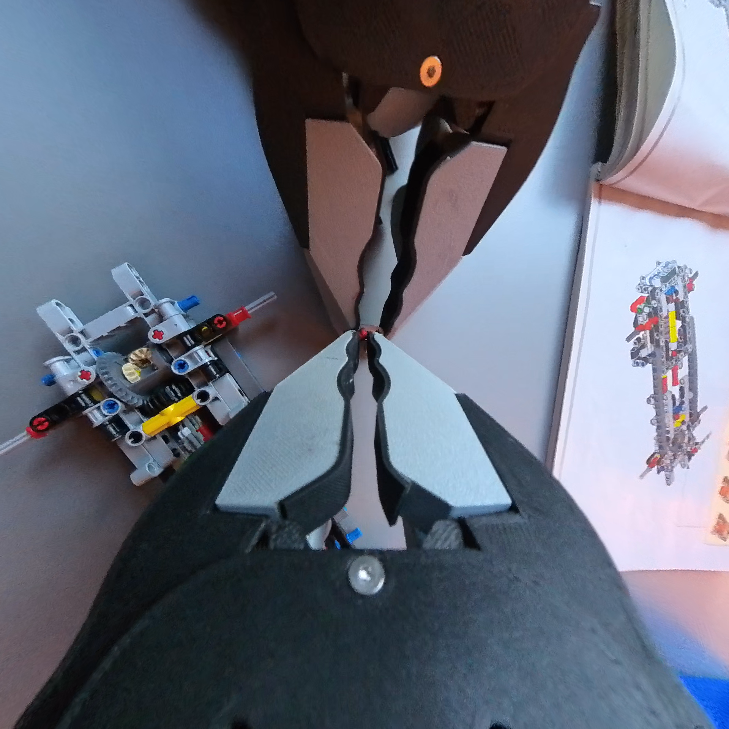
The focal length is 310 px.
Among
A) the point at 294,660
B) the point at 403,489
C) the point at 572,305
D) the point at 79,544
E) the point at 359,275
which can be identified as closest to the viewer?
the point at 294,660

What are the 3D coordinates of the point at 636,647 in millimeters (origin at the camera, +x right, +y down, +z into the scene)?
(40, 42, 45)

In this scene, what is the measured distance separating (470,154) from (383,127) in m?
0.037

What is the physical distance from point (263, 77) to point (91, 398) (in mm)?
137

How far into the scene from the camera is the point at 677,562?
230 mm

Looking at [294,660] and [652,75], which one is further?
[652,75]

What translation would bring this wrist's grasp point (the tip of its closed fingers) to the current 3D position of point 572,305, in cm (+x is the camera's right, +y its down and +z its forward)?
(13.6, -2.5, 4.6)

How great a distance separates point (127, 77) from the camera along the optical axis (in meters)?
0.143

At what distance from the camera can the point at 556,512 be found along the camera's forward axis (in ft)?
0.208

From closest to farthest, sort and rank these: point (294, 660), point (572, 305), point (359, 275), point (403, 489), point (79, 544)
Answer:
point (294, 660), point (403, 489), point (359, 275), point (79, 544), point (572, 305)

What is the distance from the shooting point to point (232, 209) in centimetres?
15.6

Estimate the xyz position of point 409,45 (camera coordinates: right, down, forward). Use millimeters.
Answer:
(11, -80, 77)

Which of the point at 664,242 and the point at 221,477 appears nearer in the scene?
the point at 221,477

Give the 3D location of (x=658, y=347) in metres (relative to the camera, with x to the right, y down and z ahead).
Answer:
(0.203, -0.011, 0.211)

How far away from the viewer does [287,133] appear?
90mm

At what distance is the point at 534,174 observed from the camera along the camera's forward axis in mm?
187

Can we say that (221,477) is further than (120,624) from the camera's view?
Yes

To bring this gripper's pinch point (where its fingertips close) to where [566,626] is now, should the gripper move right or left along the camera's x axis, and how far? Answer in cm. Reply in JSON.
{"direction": "right", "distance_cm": 3.0}

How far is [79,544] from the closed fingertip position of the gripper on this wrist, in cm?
17.8

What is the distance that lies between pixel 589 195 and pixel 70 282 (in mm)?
294

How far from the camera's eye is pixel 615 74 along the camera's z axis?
19.2 cm

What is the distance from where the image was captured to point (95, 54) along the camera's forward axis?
14.0 cm

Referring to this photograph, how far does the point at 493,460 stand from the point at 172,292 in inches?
6.39

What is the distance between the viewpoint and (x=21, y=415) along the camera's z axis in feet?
0.477

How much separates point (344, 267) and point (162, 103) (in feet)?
0.411

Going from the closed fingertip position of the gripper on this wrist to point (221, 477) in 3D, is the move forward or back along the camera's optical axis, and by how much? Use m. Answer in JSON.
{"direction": "back", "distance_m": 0.083}

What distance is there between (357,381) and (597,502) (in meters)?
0.190
